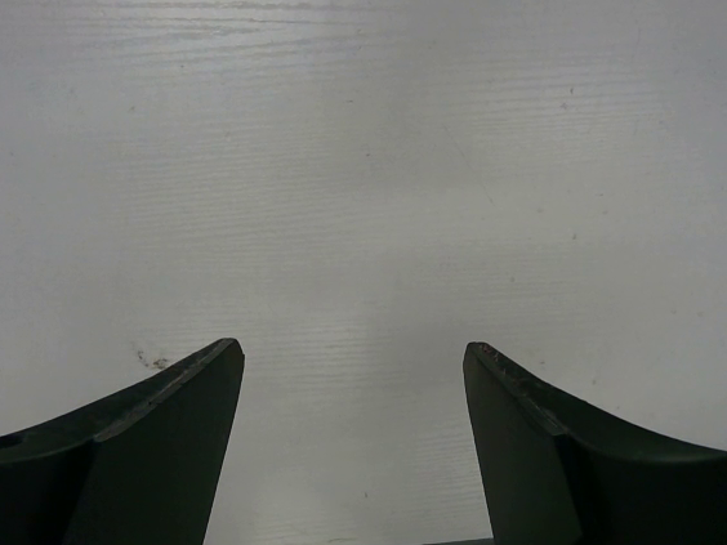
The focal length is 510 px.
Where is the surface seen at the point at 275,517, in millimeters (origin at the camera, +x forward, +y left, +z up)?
(297, 53, -148)

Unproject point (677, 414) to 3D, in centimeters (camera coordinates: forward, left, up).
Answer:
(29.7, -19.1, -8.6)

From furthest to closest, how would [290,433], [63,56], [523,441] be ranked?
[290,433]
[63,56]
[523,441]

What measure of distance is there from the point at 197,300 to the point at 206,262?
2.1 centimetres

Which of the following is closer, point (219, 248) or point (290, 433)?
point (219, 248)

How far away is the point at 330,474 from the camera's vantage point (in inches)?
11.50

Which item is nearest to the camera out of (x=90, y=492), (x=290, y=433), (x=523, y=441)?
(x=90, y=492)

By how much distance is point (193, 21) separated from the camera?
9.11 inches

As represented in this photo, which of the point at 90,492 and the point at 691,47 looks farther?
the point at 691,47

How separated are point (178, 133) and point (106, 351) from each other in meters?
0.120

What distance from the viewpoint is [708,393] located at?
0.295 meters

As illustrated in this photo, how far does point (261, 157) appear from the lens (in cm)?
24.7

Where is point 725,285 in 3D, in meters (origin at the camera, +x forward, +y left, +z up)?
(0.278, -0.205, -0.007)

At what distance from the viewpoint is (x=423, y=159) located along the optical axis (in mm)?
252

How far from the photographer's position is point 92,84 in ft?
0.770

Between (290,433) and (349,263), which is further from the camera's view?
(290,433)

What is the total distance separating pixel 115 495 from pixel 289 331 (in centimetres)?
19.2

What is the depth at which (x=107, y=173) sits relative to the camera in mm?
244

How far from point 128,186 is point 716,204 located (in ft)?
0.998

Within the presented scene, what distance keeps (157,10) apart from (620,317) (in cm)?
28.1

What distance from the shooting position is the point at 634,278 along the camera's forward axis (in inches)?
10.79

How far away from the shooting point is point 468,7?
0.777 ft

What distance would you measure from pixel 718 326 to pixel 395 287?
0.191 m
